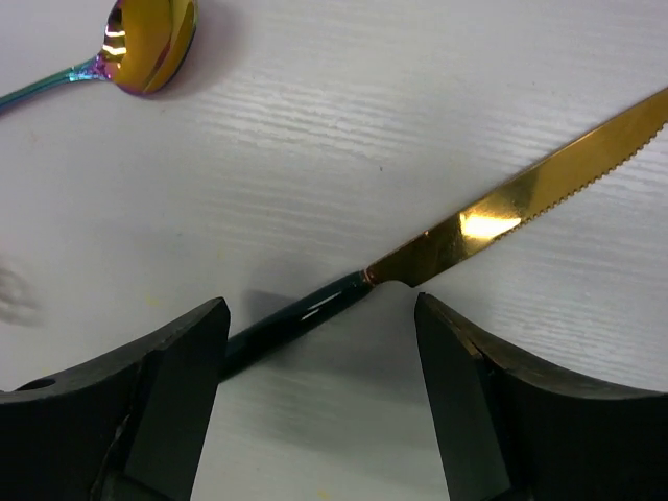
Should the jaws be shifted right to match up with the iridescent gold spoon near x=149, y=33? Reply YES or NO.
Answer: NO.
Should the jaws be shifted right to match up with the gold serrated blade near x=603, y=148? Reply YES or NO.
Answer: YES.
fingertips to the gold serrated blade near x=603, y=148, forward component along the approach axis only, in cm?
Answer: Approx. 2.6 centimeters.
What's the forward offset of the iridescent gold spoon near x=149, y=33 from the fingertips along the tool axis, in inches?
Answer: Approx. 2.3 inches.
